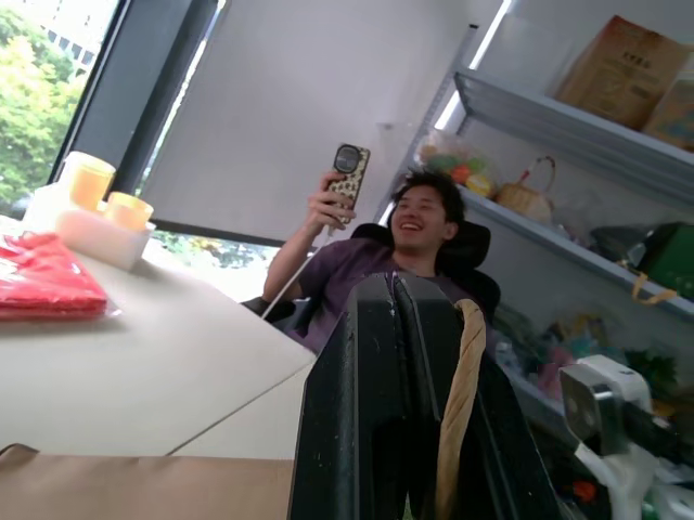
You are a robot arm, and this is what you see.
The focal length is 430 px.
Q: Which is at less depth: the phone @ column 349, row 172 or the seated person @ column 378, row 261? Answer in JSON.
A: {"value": "phone"}
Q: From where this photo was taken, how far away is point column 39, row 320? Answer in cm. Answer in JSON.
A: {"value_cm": 40.7}
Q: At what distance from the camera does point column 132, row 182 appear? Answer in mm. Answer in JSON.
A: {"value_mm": 926}
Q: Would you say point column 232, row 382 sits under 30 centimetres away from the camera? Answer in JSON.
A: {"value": false}
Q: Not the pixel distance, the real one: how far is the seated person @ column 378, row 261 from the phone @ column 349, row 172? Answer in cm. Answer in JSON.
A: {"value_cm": 27.3}
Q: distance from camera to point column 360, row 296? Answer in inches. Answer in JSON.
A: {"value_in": 3.2}
